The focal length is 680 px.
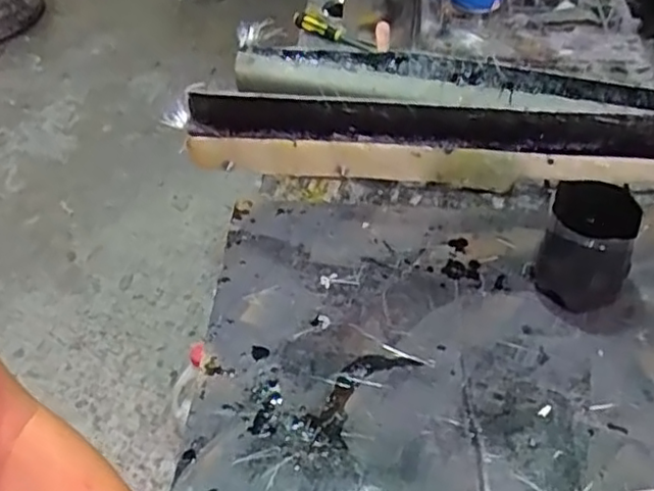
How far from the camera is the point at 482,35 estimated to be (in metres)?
1.235

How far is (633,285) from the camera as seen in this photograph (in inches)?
31.82

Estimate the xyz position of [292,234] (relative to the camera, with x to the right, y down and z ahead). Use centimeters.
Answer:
(-4.5, -1.5, 88.4)

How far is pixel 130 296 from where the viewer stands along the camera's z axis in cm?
180.5

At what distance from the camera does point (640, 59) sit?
1.151 metres

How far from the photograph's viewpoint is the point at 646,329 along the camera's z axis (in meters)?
0.769

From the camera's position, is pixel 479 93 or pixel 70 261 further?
pixel 70 261

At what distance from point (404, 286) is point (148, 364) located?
1.015 meters

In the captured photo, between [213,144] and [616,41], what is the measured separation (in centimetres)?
73.0

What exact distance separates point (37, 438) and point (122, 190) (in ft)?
5.938

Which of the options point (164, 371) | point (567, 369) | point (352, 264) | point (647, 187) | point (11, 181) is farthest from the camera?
point (11, 181)

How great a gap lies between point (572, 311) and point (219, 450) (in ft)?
1.419

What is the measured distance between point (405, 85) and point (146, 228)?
120.6 cm

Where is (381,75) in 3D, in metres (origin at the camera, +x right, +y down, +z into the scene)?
(0.082, -0.258, 1.025)

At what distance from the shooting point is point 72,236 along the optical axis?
6.464 feet

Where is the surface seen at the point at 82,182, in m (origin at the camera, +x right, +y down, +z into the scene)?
(-0.777, -0.201, 2.156)

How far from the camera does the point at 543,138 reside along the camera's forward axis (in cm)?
90.6

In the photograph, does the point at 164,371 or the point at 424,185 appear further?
the point at 164,371

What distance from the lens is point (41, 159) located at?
225.1cm

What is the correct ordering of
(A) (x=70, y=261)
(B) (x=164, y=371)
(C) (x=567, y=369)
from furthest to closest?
(A) (x=70, y=261) → (B) (x=164, y=371) → (C) (x=567, y=369)

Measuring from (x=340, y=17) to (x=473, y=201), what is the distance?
1.610ft

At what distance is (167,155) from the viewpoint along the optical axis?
7.301 ft
